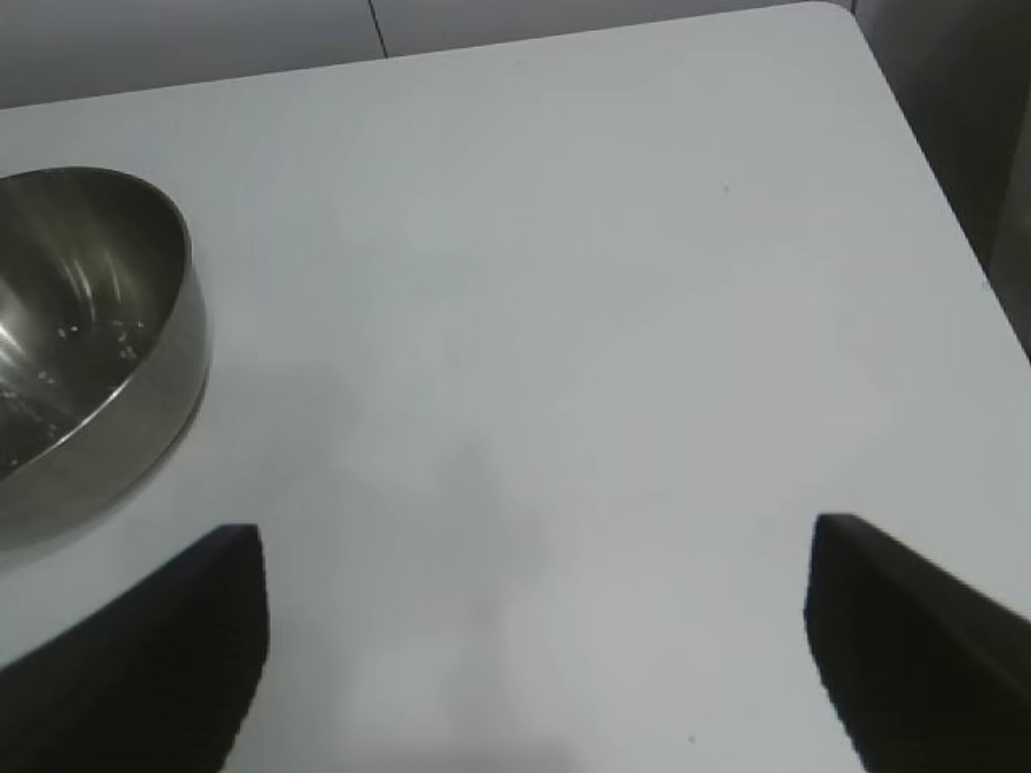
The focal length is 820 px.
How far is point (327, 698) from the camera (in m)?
0.337
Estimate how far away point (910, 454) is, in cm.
37.4
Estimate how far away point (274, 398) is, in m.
0.444
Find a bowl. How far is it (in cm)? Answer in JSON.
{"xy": [153, 379], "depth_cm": 37.1}
